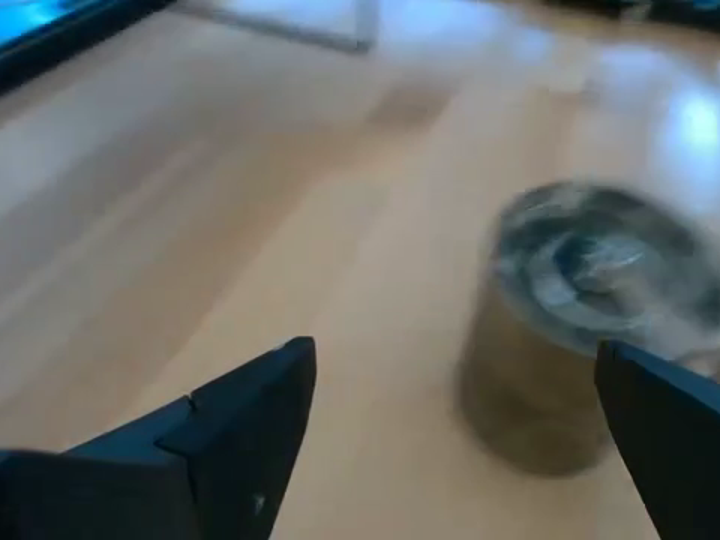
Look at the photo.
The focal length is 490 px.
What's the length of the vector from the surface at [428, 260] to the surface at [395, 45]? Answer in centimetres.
I'd say 25.0 centimetres.
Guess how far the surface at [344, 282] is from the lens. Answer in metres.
It's about 0.254 metres away.
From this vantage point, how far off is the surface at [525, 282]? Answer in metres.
Roughly 0.156 metres.
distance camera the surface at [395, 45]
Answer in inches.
About 16.7 inches.
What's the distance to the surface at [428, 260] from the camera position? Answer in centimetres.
Estimated at 26.3 centimetres.
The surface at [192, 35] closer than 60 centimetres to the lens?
yes
